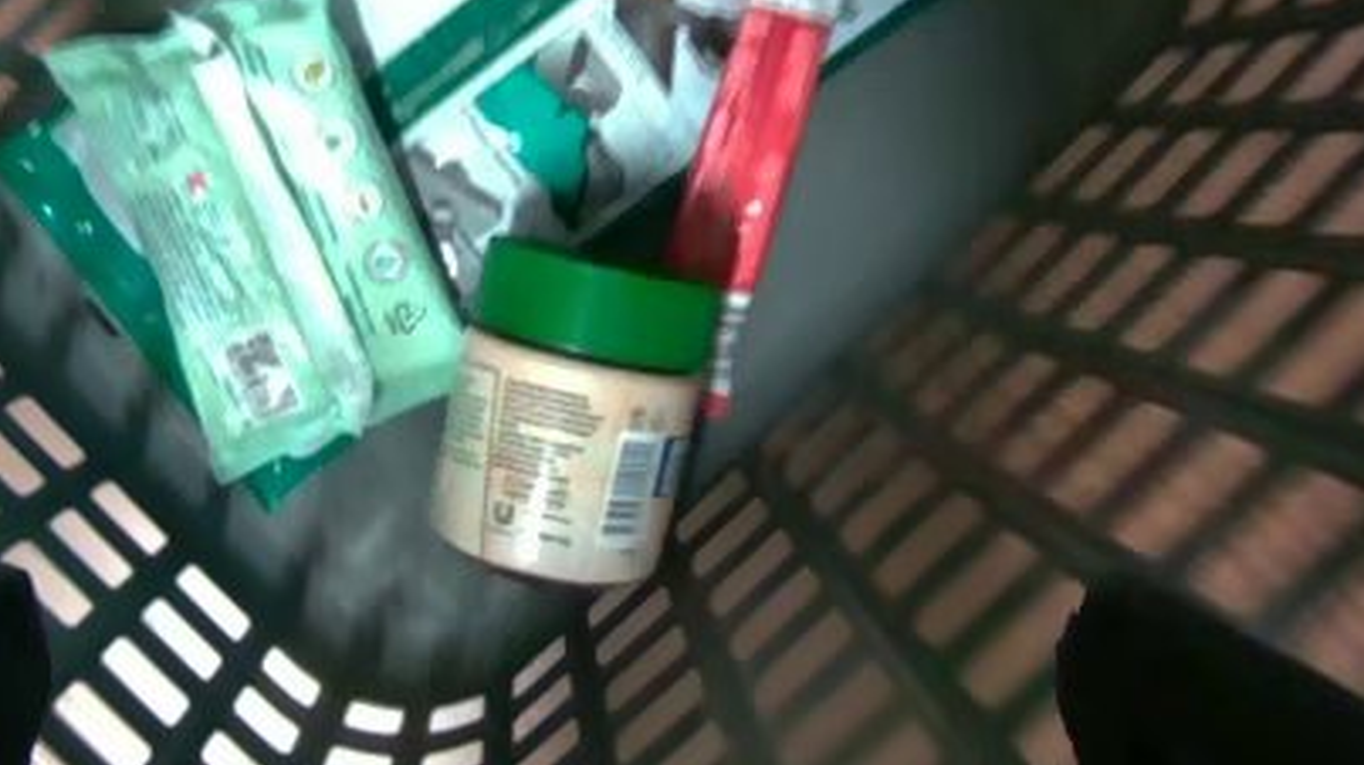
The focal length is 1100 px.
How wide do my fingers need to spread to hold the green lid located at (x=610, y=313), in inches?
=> 0.9 inches
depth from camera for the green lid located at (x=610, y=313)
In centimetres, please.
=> 27.7 centimetres
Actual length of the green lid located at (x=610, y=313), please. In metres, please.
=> 0.062 metres
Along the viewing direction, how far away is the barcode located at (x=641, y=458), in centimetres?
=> 28.3 centimetres
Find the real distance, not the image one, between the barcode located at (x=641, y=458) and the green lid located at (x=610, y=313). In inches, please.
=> 1.5 inches
